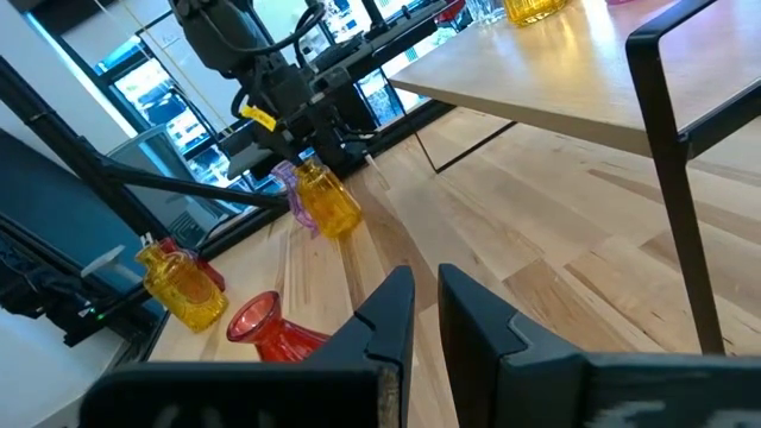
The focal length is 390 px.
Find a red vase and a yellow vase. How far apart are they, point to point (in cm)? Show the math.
Red vase: pixel (287, 342), depth ≈ 26.7 cm
Yellow vase: pixel (175, 281), depth ≈ 50.3 cm
Difference across the image ≈ 21.0 cm
Depth difference = 50.3 − 26.7 = 23.6 cm
Total distance = √(difference across the image² + depth difference²) = √(21.0² + 23.6²) = 31.6 cm
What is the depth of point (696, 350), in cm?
20.5
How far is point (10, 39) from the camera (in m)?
2.706
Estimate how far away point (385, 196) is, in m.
0.575
